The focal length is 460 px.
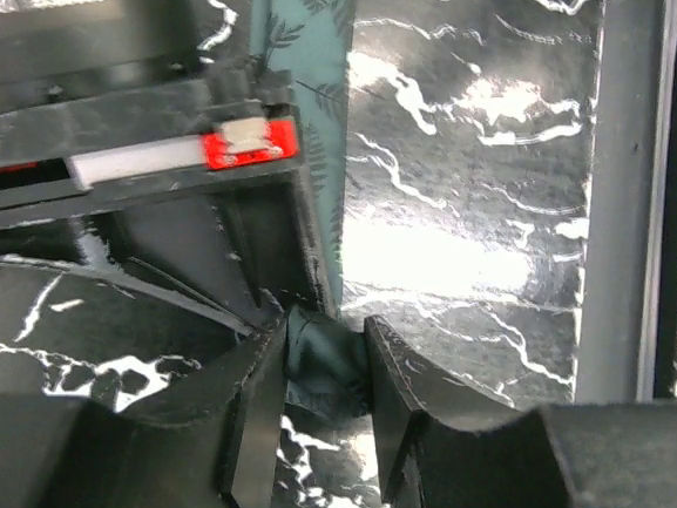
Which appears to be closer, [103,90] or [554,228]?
[103,90]

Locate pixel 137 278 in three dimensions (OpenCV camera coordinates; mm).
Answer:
(-58, 7, 130)

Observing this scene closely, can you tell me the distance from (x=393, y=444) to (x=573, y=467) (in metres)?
0.07

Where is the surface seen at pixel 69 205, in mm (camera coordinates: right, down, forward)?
(-62, -11, 104)

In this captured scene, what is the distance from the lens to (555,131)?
7.53 inches

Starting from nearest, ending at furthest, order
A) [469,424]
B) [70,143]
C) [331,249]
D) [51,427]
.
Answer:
[51,427]
[469,424]
[70,143]
[331,249]

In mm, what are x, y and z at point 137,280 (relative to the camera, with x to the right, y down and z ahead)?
(-58, 8, 130)

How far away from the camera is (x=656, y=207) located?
0.19m

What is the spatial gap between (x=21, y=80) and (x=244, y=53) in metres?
0.10

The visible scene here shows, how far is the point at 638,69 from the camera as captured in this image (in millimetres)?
197

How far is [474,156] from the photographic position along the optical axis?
0.19 meters

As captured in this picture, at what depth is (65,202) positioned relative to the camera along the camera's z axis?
0.10 metres

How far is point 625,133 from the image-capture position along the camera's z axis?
0.637ft

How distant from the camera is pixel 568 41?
19.5cm

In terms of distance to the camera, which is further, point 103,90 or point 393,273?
point 393,273

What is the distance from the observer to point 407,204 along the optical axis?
0.598 feet

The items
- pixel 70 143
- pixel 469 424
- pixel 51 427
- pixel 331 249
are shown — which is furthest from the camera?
pixel 331 249

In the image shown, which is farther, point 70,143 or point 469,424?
point 70,143

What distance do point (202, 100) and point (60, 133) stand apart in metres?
0.03

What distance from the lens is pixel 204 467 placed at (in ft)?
0.20

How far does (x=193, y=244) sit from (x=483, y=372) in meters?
0.12

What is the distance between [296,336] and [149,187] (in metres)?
0.06

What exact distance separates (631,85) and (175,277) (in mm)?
199
